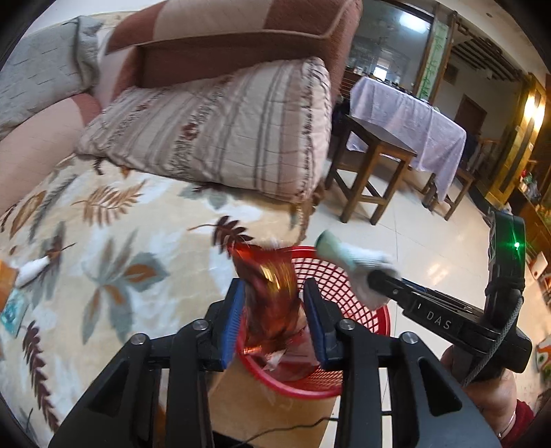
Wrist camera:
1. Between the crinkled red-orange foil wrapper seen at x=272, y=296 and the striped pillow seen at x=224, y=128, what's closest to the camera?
The crinkled red-orange foil wrapper.
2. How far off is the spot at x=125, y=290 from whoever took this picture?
Approx. 0.216 meters.
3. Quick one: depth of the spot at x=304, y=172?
Approx. 0.352 meters.
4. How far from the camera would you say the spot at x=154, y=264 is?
Approx. 0.252 meters.
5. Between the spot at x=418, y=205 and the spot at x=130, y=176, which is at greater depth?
The spot at x=418, y=205.
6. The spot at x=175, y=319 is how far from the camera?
Approx. 0.214 meters.
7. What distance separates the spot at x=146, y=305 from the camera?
Approx. 0.212 meters.
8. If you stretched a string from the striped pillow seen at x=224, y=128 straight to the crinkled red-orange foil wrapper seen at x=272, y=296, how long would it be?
Approx. 0.364 meters.
